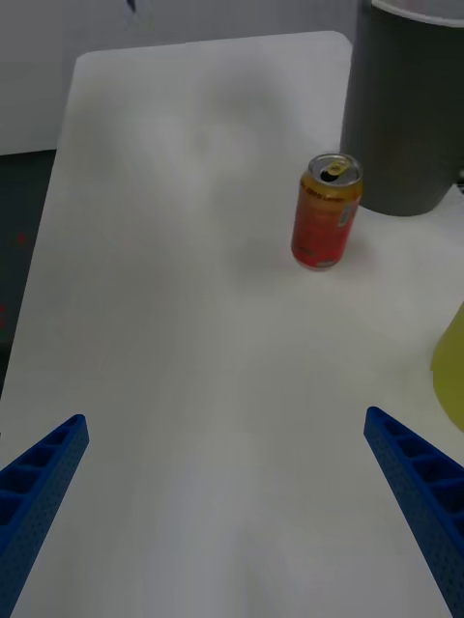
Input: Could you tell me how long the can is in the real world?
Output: ~0.127 m
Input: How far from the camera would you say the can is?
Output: ~0.377 m
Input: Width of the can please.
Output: ~0.061 m
